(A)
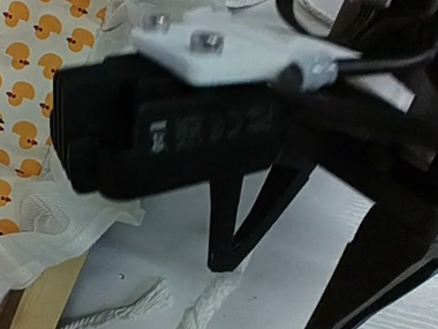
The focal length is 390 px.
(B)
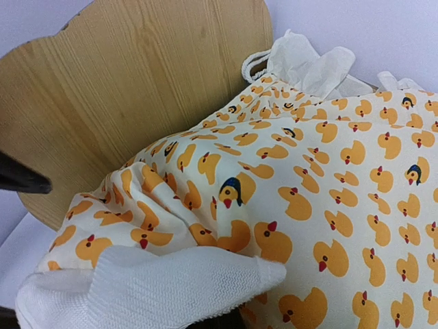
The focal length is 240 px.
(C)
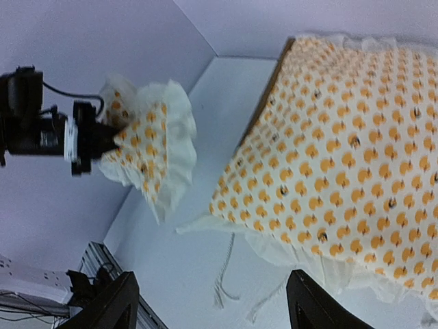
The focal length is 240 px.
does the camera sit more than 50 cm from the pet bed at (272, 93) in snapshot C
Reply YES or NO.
NO.

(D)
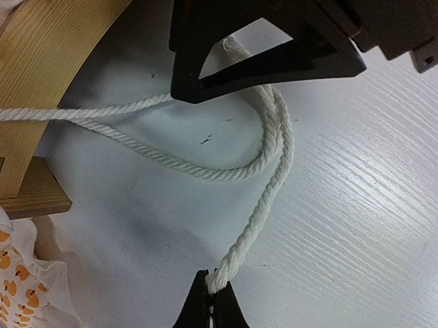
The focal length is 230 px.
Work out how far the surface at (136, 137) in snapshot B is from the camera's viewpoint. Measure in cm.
From the lens, the surface at (136, 137) in snapshot B is about 22.4 cm away.

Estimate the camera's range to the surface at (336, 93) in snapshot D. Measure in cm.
From the lens, the surface at (336, 93) in snapshot D is about 12.2 cm away.

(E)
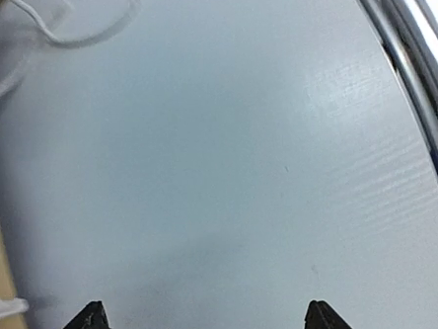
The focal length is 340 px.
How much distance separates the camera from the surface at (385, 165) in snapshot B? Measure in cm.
The camera sees the surface at (385, 165) in snapshot B at a depth of 10.6 cm.

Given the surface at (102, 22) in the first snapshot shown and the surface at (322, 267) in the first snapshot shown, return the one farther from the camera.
Between the surface at (322, 267) in the first snapshot shown and the surface at (102, 22) in the first snapshot shown, the one that lies farther from the camera is the surface at (322, 267) in the first snapshot shown.

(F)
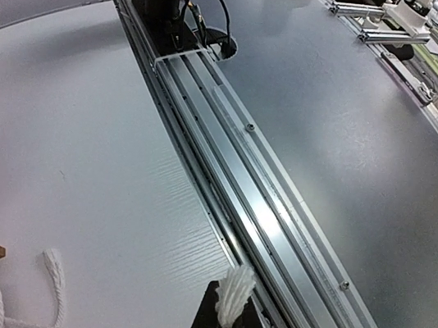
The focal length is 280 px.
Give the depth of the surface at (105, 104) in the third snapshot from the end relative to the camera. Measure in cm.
The estimated depth of the surface at (105, 104) in the third snapshot from the end from the camera is 16.1 cm.

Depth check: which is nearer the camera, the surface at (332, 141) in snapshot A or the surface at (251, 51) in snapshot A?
Looking at the surface at (332, 141) in snapshot A and the surface at (251, 51) in snapshot A, the camera sits closer to the surface at (251, 51) in snapshot A.

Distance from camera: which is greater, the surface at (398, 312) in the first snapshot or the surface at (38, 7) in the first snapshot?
Comparing the surface at (38, 7) in the first snapshot and the surface at (398, 312) in the first snapshot, the more distant object is the surface at (398, 312) in the first snapshot.

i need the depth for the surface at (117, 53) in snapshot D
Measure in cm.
The z-distance from the camera to the surface at (117, 53) in snapshot D is 16.2 cm.

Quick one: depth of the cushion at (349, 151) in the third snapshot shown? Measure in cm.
The image puts the cushion at (349, 151) in the third snapshot shown at a depth of 22.4 cm.

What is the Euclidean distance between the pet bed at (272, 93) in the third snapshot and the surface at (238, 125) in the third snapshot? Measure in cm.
distance from the pet bed at (272, 93) in the third snapshot to the surface at (238, 125) in the third snapshot is roughly 20.6 cm

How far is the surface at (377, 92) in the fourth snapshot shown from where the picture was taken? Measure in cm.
The surface at (377, 92) in the fourth snapshot shown is at a depth of 11.5 cm.

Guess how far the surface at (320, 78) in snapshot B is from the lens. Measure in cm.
Measured from the camera, the surface at (320, 78) in snapshot B is 25.4 cm away.

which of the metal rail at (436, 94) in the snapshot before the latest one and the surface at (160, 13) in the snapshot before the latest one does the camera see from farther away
Of the metal rail at (436, 94) in the snapshot before the latest one and the surface at (160, 13) in the snapshot before the latest one, the one with the larger depth is the surface at (160, 13) in the snapshot before the latest one.

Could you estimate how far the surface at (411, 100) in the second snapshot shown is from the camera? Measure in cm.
The surface at (411, 100) in the second snapshot shown has a depth from the camera of 14.4 cm.

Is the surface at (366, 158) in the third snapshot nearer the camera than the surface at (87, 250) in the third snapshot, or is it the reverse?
Comparing how far the surface at (366, 158) in the third snapshot and the surface at (87, 250) in the third snapshot are from the camera, the nearer is the surface at (366, 158) in the third snapshot.

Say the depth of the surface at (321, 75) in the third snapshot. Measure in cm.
The distance from the camera to the surface at (321, 75) in the third snapshot is 27.7 cm.

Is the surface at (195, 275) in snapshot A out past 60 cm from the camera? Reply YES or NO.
NO.

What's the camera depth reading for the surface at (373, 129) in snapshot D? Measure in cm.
The camera depth at the surface at (373, 129) in snapshot D is 11.5 cm.

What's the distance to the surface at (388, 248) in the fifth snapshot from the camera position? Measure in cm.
The z-distance from the camera to the surface at (388, 248) in the fifth snapshot is 22.1 cm.

